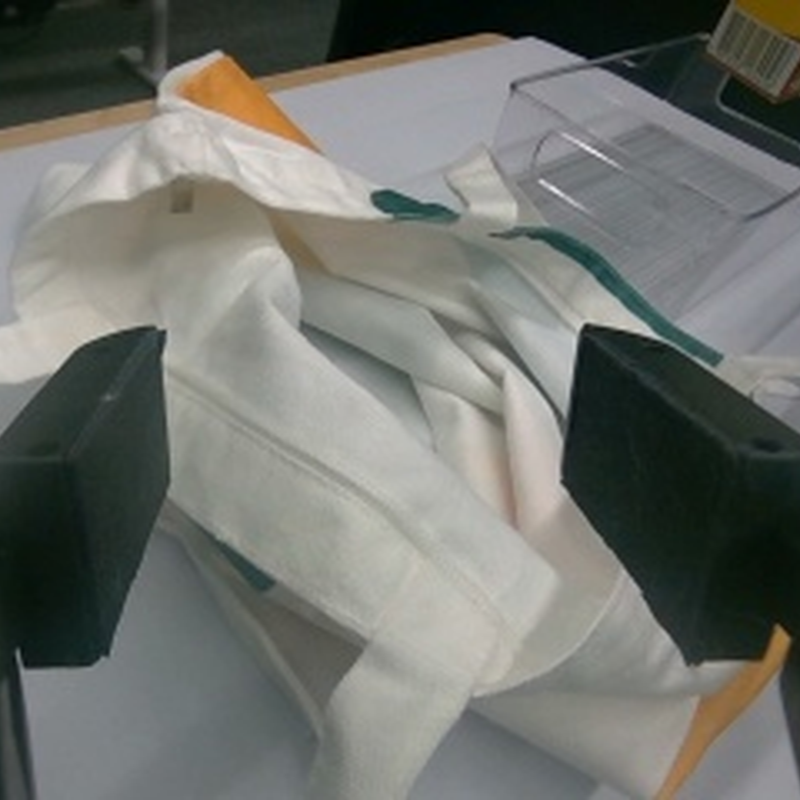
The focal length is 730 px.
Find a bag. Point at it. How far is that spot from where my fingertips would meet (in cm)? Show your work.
Where the fingertips would meet: pixel (355, 369), depth: about 10.8 cm
Bag: pixel (368, 311), depth: about 34.0 cm
Ahead = object depth - fingertip depth = 34.0 - 10.8 = 23.2 cm
Right of the fingertips: about 1.6 cm
Down from the fingertips: about -3.7 cm
Total distance = sqrt(ahead^2 + right^2 + down^2) = sqrt(23.2^2 + 1.6^2 + (-3.7)^2) = 23.5 cm
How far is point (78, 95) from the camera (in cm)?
185.0
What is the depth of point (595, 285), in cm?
35.2
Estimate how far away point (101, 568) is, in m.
0.079
